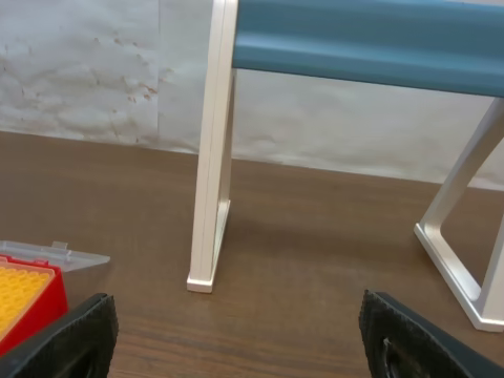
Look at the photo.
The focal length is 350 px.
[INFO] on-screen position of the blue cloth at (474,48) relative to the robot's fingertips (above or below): above
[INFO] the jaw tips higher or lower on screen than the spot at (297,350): higher
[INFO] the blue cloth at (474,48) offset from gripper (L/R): right 18.9 centimeters
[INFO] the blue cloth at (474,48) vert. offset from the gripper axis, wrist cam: up 4.4 centimeters
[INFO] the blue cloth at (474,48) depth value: 28.2 centimeters
